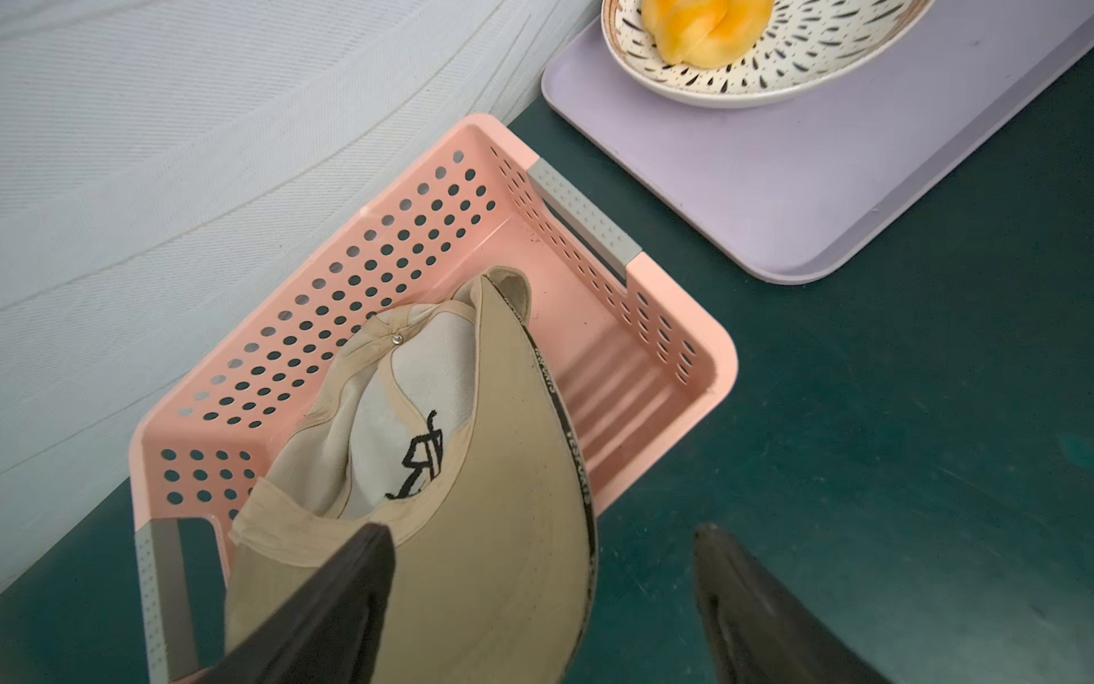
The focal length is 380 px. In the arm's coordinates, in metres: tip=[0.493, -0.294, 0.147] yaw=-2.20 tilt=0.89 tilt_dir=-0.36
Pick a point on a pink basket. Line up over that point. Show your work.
Pink basket: pixel (640, 354)
Spot straight below the gripper: (570, 535)
Error right in the picture ~ 0.021 m
Error up in the picture ~ 0.085 m
Picture right, in the arm's axes = (cos(yaw), sin(yaw)) = (cos(-2.20), sin(-2.20)) = (-0.589, -0.808)
Picture up, in the arm's axes = (-sin(yaw), cos(yaw)) = (0.808, -0.589)
Move = error right * picture right + error up * picture up = 0.021 * (-0.589, -0.808) + 0.085 * (0.808, -0.589) = (0.056, -0.067) m
New position = tip + move = (0.493, -0.294) + (0.056, -0.067) = (0.549, -0.361) m
Distance to move = sqrt(0.056**2 + (-0.067)**2) = 0.087 m
Lined up before moving (within 0.02 m)? 0.087 >= 0.02, so no
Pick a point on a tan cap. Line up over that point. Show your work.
Tan cap: pixel (496, 533)
Spot straight below the gripper: (570, 535)
Error right in the picture ~ -0.031 m
Error up in the picture ~ -0.002 m
Picture right, in the arm's axes = (cos(yaw), sin(yaw)) = (cos(-2.20), sin(-2.20)) = (-0.589, -0.808)
Picture up, in the arm's axes = (-sin(yaw), cos(yaw)) = (0.808, -0.589)
Move = error right * picture right + error up * picture up = -0.031 * (-0.589, -0.808) + (-0.002) * (0.808, -0.589) = (0.017, 0.026) m
New position = tip + move = (0.493, -0.294) + (0.017, 0.026) = (0.510, -0.268) m
Distance to move = sqrt(0.017**2 + 0.026**2) = 0.031 m
Lined up before moving (within 0.02 m)? 0.031 >= 0.02, so no
